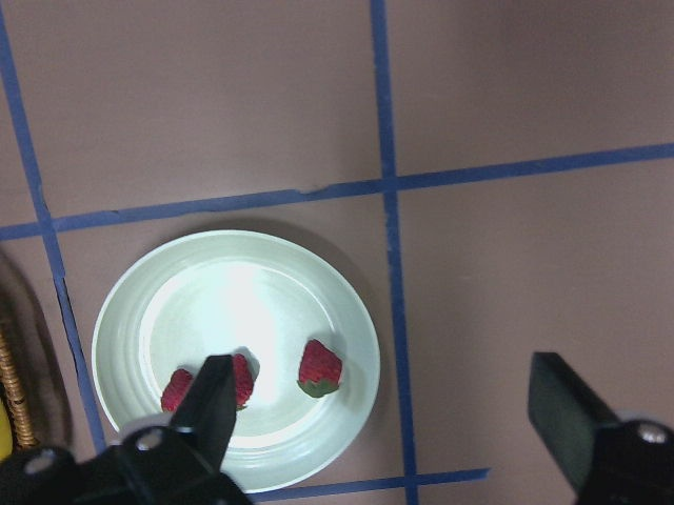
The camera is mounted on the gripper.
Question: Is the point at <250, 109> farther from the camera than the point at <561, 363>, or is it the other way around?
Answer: the point at <250, 109>

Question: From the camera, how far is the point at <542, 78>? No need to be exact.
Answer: 314 mm

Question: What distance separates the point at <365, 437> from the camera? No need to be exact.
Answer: 378 mm

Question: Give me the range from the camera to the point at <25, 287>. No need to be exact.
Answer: 347 mm

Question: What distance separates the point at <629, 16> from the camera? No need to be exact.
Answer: 306 mm

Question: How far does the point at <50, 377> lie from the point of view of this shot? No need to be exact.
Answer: 364 mm

